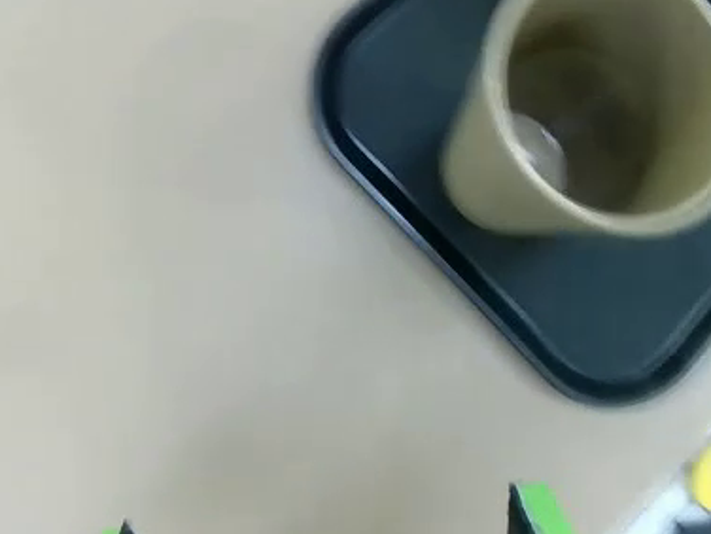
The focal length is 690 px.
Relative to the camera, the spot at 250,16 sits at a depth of 34.0 centimeters.
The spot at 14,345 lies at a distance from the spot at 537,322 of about 27.8 centimeters.
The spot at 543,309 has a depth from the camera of 34.5 centimeters.
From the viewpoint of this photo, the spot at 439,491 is 34.6 centimeters away.
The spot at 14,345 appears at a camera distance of 33.6 centimeters.
